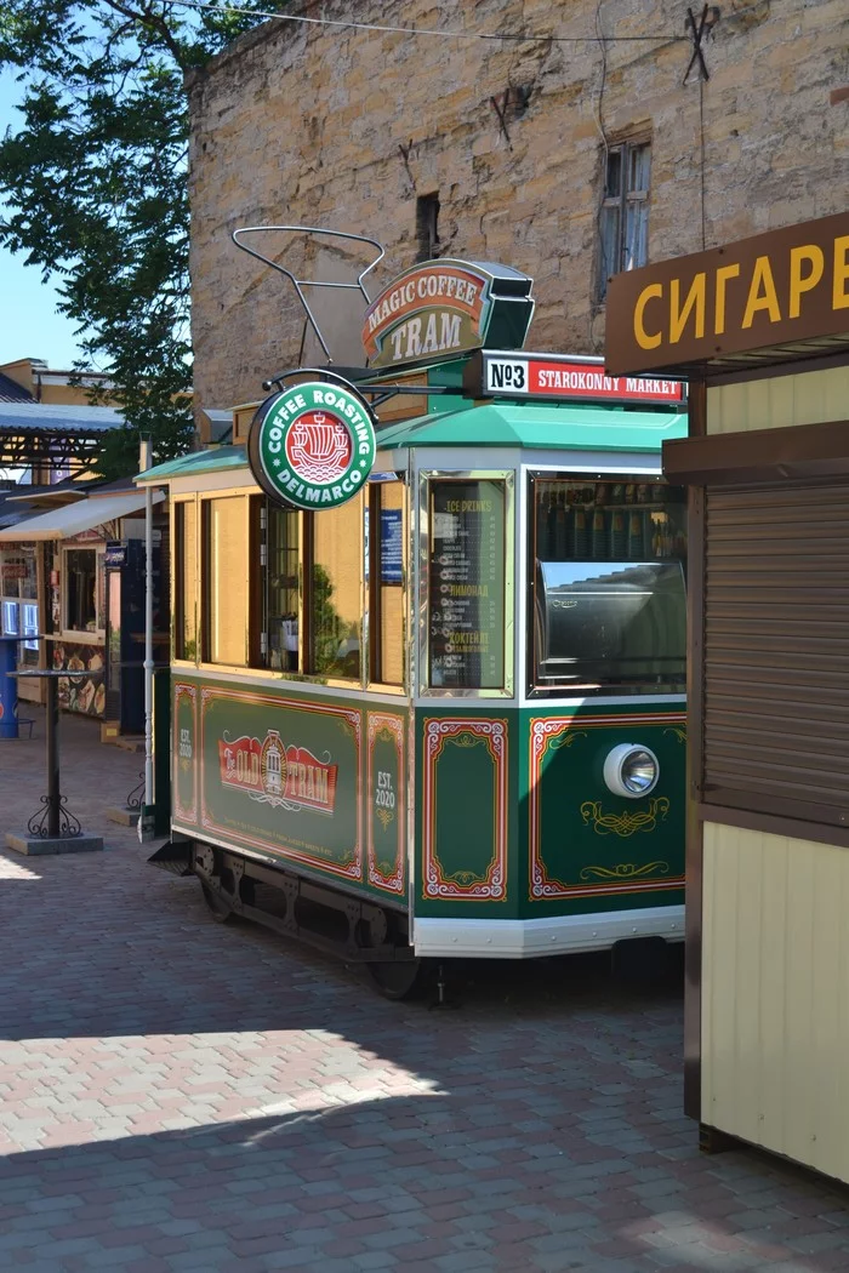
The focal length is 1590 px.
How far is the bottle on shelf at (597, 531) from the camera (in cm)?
712.9
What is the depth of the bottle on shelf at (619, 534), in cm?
719.5
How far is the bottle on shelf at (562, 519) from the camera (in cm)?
703.9
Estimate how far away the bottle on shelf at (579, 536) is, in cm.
708.6
